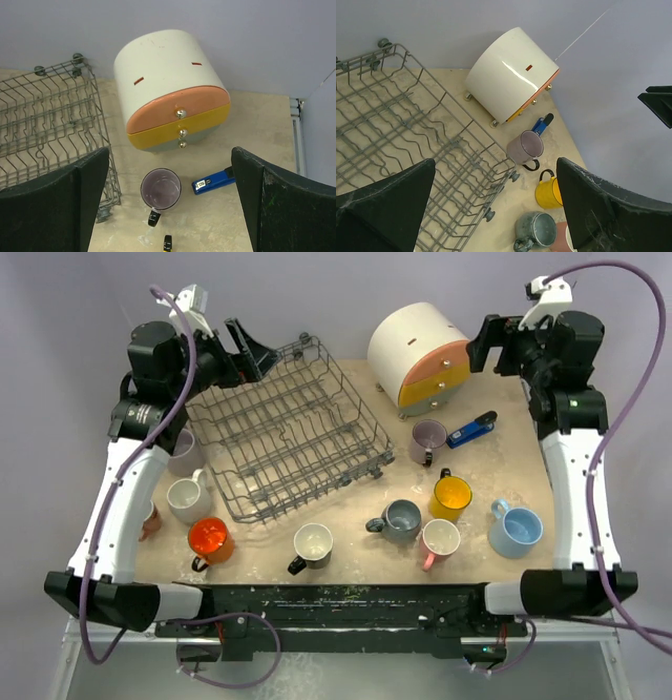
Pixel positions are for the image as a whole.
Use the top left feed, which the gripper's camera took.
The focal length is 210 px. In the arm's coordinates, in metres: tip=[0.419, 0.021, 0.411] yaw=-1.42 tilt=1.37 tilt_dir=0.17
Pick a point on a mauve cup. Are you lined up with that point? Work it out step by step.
Mauve cup: pixel (161, 189)
Spot straight below the gripper: (185, 209)
Error right in the image ≈ -0.058 m
Error up in the image ≈ 0.044 m
Image right, in the arm's axes = (cos(yaw), sin(yaw)) = (cos(-1.42), sin(-1.42)) = (0.150, -0.989)
Image up, in the arm's axes = (-sin(yaw), cos(yaw)) = (0.989, 0.150)
Move = error right · image right + error up · image up = -0.058 · (0.150, -0.989) + 0.044 · (0.989, 0.150) = (0.035, 0.064) m
Target = tip + move = (0.419, 0.021) + (0.035, 0.064) = (0.454, 0.085) m
Length of the move = √(0.035² + 0.064²) = 0.073 m
Lined up (within 0.02 m)? 0.073 ≥ 0.02, so no
